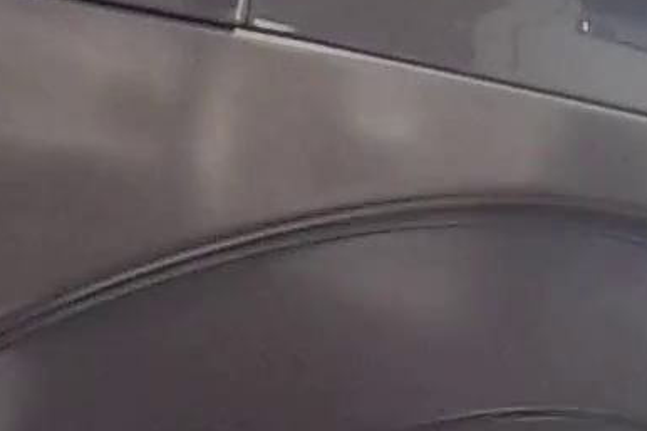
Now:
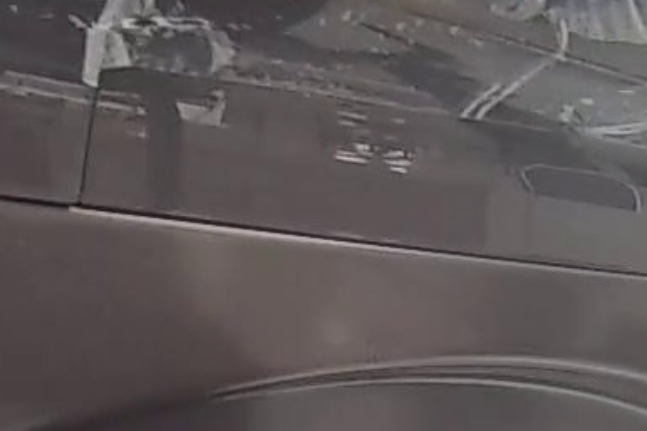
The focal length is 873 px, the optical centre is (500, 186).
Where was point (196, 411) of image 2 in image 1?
[337, 235]
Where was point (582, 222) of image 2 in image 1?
out of view
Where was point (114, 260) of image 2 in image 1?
[273, 84]
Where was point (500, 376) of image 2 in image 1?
[597, 219]
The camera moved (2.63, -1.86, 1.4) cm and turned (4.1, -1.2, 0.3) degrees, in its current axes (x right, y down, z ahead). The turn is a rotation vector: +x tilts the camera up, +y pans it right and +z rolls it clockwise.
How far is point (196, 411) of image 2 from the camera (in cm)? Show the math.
In image 1: (337, 235)
Lens distortion: too large to triangulate
Estimated depth ≈ 14.5 cm
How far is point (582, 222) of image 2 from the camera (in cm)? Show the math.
In image 1: out of view, so can't triangulate
Estimated depth ≈ 18.7 cm
